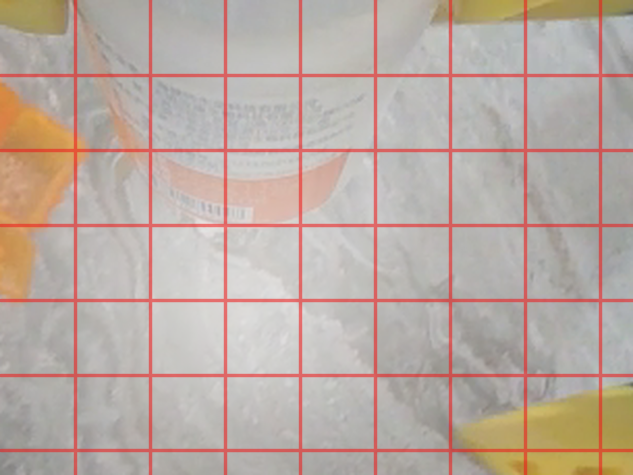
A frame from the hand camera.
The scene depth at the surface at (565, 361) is 45cm.
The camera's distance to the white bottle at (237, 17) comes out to 7cm.
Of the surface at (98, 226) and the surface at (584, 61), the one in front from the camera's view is the surface at (98, 226).
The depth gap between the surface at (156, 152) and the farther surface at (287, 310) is 26cm.
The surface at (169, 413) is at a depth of 33cm.
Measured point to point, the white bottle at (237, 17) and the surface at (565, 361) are 42cm apart.
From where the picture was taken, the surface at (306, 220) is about 36cm away.
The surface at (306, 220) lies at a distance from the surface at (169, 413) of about 10cm.
